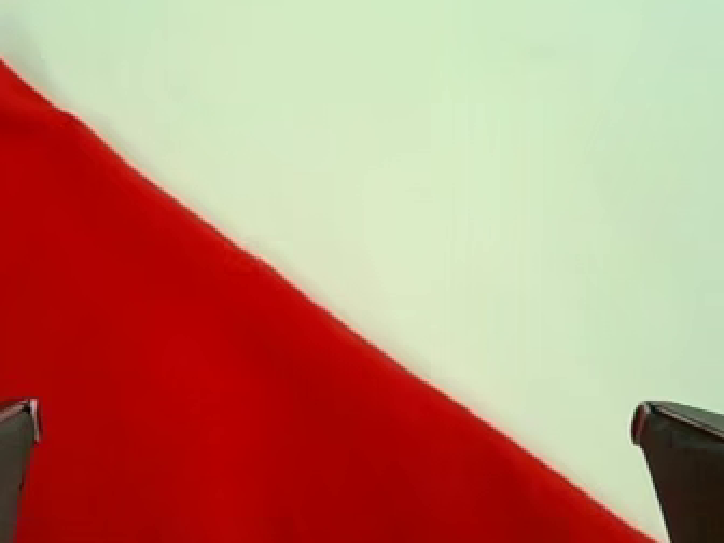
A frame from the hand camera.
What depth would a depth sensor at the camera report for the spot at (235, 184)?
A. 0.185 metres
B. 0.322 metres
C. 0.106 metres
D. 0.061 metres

A

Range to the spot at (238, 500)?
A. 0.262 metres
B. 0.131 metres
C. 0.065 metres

B

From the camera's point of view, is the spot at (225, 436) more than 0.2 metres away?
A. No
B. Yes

A

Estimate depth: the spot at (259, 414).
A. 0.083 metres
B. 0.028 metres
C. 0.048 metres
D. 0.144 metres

D

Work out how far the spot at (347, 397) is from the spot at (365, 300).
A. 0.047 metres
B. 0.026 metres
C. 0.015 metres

B

